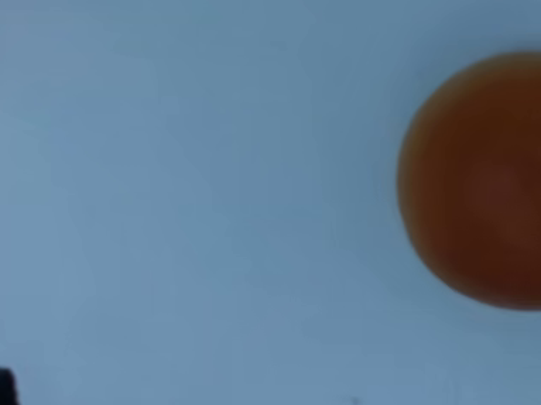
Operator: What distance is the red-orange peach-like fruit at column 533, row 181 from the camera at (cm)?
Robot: approximately 20.9 cm
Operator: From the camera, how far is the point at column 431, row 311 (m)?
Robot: approximately 0.255 m
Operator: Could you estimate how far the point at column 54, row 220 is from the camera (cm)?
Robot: approximately 26.8 cm
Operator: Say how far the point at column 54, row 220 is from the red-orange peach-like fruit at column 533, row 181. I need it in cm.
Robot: approximately 14.4 cm
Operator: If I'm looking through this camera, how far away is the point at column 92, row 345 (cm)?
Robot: approximately 27.1 cm
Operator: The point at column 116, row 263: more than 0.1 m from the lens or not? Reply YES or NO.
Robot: YES
